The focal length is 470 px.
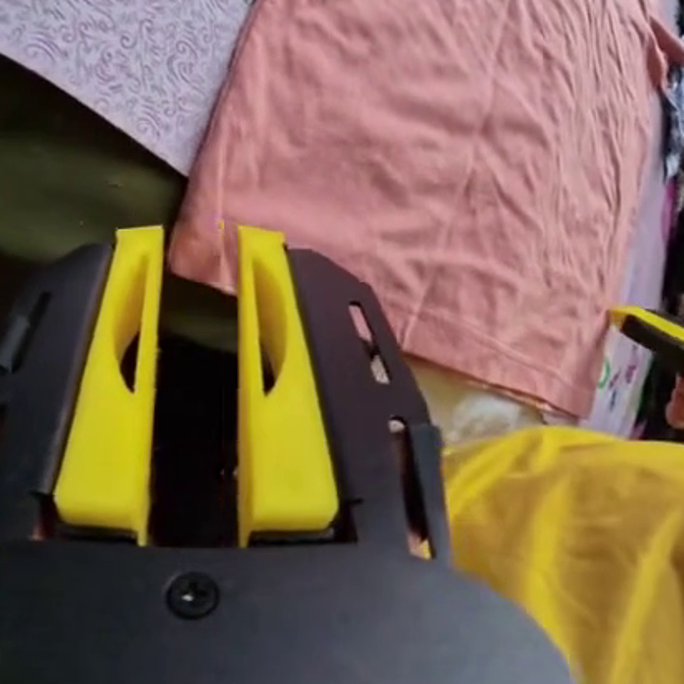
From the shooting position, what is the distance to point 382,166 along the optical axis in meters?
0.286

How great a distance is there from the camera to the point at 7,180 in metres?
0.159

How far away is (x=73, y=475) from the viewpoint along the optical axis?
0.205ft

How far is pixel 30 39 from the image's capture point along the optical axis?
0.429ft

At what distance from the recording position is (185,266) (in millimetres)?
217

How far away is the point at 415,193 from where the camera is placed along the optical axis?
1.009 feet

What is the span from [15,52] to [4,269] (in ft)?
0.341

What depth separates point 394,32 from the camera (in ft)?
0.885

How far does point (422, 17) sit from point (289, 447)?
322 millimetres

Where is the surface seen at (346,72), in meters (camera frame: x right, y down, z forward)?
(0.011, -0.159, 0.254)

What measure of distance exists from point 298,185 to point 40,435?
21.5 centimetres

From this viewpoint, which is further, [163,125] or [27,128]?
[163,125]

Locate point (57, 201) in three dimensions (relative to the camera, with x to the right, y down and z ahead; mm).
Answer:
(-128, -62, 177)

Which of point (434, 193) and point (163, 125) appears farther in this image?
point (434, 193)

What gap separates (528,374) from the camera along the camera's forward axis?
0.494 m

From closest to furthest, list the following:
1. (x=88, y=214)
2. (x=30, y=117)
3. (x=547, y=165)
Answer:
(x=30, y=117), (x=88, y=214), (x=547, y=165)

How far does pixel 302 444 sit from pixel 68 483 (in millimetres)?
38

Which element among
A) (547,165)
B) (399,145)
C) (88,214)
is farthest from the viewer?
(547,165)

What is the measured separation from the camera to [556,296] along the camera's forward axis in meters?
0.493

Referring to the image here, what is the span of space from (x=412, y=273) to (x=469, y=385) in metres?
0.155

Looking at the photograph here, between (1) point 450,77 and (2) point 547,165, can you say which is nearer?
(1) point 450,77

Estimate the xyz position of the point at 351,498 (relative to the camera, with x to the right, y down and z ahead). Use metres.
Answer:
(0.002, 0.024, 0.073)

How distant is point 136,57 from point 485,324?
316mm
